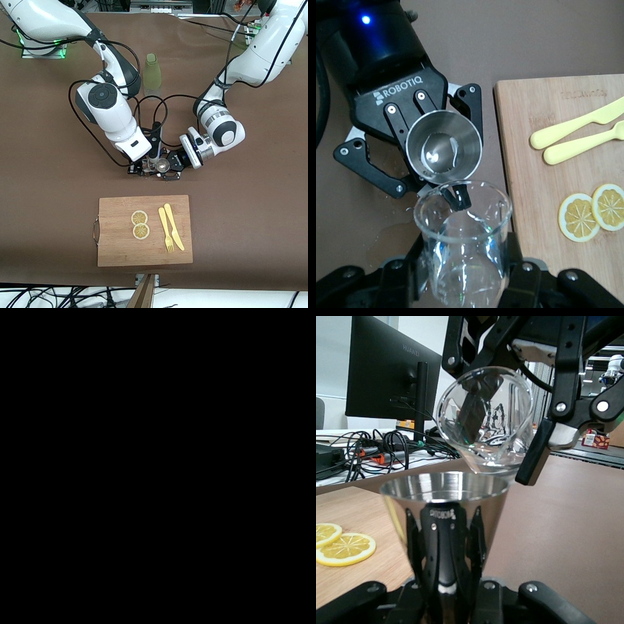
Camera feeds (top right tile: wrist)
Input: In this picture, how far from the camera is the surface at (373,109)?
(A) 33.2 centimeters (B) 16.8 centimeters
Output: B
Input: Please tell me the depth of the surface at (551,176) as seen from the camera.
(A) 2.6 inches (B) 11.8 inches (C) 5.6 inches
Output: B
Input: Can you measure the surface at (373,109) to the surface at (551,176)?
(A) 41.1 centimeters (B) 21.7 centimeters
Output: B
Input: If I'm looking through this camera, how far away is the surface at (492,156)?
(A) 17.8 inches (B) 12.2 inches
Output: B
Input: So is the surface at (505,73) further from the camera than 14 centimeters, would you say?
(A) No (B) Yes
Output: B
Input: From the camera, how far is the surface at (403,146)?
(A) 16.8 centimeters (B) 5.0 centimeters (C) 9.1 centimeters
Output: A
